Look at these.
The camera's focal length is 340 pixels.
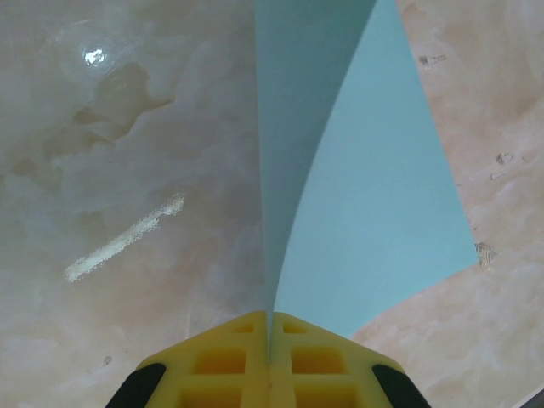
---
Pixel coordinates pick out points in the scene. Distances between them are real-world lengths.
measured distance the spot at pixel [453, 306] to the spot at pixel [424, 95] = 12.4 centimeters
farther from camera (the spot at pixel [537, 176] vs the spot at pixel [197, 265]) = the spot at pixel [537, 176]
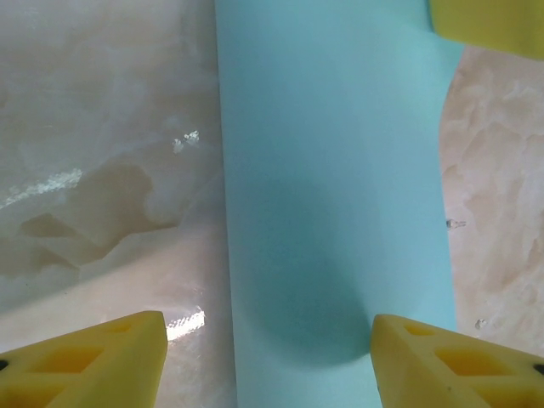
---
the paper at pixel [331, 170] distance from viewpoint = 11.7 centimeters
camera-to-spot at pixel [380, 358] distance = 8.7 centimeters
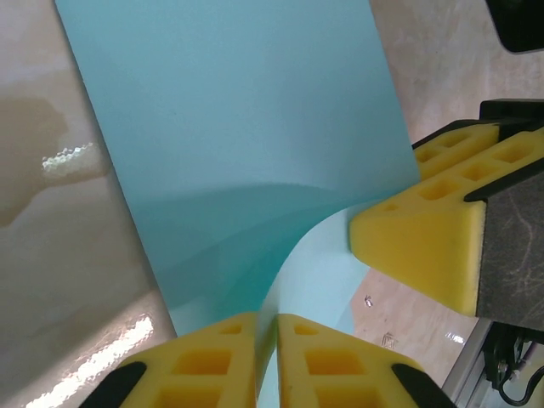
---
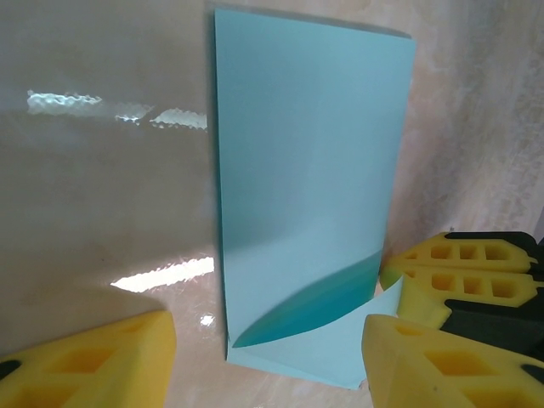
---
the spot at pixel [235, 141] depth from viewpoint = 9.2 centimeters
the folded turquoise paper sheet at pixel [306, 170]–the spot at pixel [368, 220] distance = 5.4 centimeters
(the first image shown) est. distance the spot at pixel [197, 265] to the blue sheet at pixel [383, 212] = 10.4 centimeters
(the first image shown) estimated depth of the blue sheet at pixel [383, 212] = 18.4 centimeters
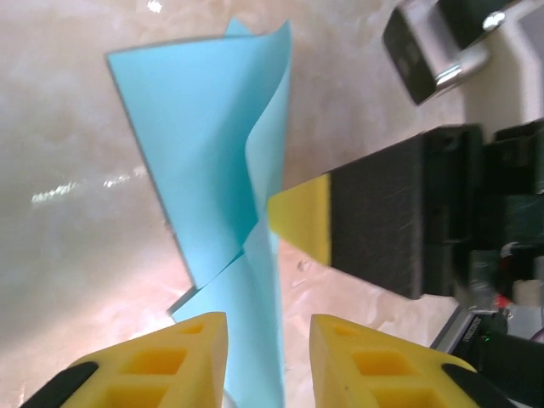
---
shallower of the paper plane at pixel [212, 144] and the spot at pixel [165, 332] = the spot at pixel [165, 332]
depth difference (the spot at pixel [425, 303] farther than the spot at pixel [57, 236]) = 18.1 centimeters
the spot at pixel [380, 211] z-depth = 11.7 centimeters
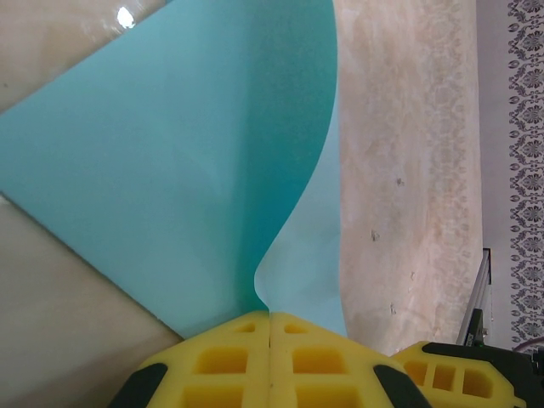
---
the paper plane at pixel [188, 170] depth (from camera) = 7.9 centimeters
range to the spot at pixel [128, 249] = 6.9 centimeters
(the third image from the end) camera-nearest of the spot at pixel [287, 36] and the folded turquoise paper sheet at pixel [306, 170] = the spot at pixel [287, 36]
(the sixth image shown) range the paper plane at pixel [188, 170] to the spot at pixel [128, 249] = 2.2 centimeters
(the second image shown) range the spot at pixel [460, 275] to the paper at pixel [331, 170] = 11.6 centimeters
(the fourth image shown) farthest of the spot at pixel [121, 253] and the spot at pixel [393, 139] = the spot at pixel [393, 139]
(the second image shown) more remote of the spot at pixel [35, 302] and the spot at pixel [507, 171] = the spot at pixel [507, 171]
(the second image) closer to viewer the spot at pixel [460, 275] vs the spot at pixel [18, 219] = the spot at pixel [18, 219]
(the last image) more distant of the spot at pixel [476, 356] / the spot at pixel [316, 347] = the spot at pixel [476, 356]
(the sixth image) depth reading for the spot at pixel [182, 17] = 7.7 centimeters
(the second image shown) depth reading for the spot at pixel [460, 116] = 15.8 centimeters
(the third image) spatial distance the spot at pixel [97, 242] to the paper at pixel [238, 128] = 5.4 centimeters
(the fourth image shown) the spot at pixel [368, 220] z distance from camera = 15.3 centimeters
